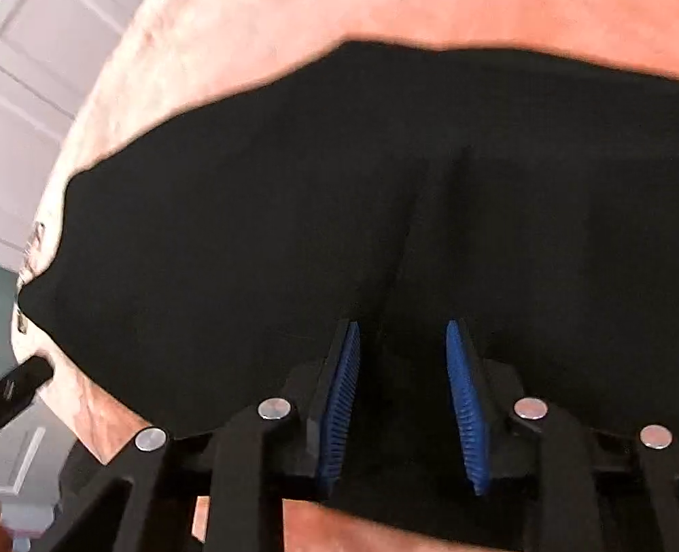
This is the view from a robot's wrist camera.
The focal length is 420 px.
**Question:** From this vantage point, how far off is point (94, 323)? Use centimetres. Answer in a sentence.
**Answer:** In camera coordinates, point (94, 323) has a depth of 26 cm.

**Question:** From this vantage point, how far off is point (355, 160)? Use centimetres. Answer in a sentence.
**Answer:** In camera coordinates, point (355, 160) has a depth of 19 cm.

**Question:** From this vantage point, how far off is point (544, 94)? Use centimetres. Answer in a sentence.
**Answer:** In camera coordinates, point (544, 94) has a depth of 15 cm.

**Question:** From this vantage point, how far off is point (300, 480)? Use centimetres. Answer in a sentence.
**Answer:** In camera coordinates, point (300, 480) has a depth of 7 cm.

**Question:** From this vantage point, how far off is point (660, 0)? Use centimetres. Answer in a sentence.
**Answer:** In camera coordinates, point (660, 0) has a depth of 14 cm.

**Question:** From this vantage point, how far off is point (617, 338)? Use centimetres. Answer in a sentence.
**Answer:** In camera coordinates, point (617, 338) has a depth of 12 cm.

